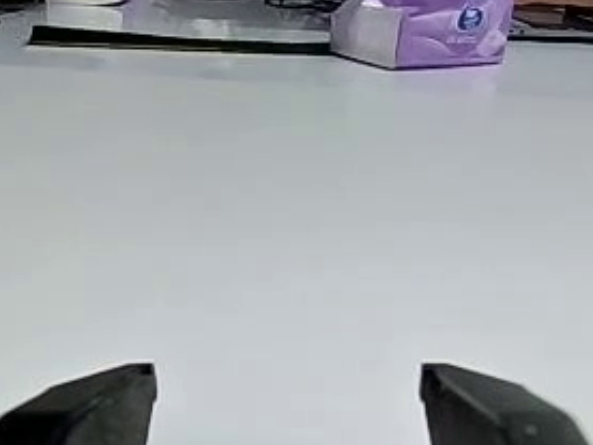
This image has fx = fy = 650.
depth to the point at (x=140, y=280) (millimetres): 194
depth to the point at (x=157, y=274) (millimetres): 198
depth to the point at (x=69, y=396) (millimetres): 83
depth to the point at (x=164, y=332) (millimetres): 169
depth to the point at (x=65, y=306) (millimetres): 180
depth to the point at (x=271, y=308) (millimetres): 182
